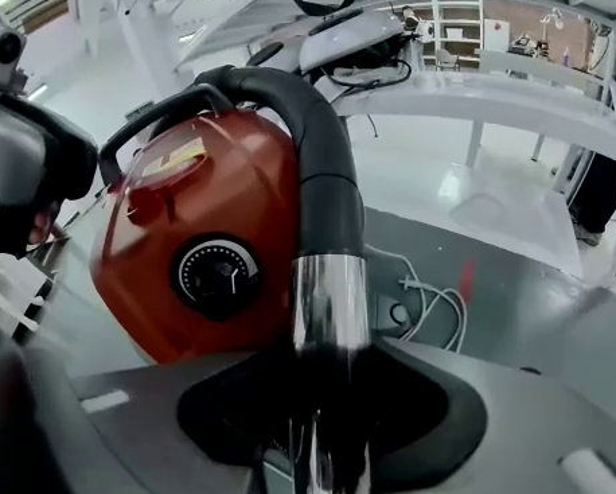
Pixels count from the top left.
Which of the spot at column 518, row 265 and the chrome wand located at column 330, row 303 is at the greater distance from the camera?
The spot at column 518, row 265 lies farther out.
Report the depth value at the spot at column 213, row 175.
About 10.7 centimeters.
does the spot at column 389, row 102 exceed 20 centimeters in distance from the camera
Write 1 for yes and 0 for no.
1
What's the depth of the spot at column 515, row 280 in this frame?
Its depth is about 34.7 centimeters.
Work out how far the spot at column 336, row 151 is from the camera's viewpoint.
Roughly 10.4 centimeters.
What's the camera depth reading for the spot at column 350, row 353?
Looks like 7.8 centimeters.
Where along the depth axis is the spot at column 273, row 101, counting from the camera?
Looks like 12.7 centimeters.
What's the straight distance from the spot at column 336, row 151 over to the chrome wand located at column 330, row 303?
Around 7.9 centimeters.
